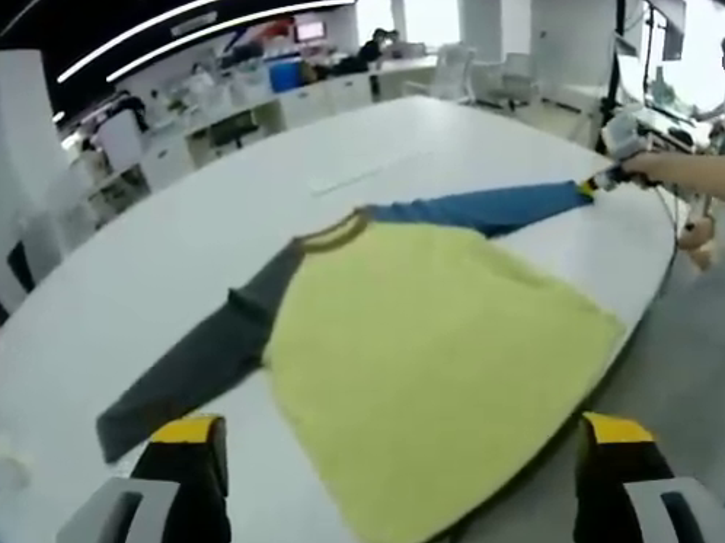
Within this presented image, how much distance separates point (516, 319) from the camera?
321 millimetres

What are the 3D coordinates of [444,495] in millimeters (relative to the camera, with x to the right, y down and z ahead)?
(64, 188, 202)

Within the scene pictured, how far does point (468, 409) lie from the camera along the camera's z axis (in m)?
0.257

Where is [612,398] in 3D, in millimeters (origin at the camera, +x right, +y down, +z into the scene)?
(261, 133, 226)

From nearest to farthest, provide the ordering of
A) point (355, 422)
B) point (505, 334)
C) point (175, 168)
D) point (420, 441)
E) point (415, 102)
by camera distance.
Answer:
point (420, 441)
point (355, 422)
point (505, 334)
point (415, 102)
point (175, 168)

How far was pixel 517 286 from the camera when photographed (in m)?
0.355

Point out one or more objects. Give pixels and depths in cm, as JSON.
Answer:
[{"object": "long-sleeved shirt", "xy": [430, 355], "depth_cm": 30.9}, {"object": "white table", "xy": [139, 283], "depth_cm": 51.8}]

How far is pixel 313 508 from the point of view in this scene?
211 millimetres

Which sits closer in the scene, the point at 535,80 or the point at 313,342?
the point at 313,342

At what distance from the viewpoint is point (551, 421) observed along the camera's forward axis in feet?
0.742

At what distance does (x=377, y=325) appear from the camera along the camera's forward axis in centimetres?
35.0

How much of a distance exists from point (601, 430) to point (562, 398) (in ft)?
0.711

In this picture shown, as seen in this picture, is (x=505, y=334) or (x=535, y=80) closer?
(x=505, y=334)

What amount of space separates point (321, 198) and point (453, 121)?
58.0 cm

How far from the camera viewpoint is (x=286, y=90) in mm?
2131

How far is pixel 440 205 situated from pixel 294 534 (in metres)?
0.507

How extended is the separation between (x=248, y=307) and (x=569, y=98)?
5207 millimetres

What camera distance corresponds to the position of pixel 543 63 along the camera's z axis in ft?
11.154
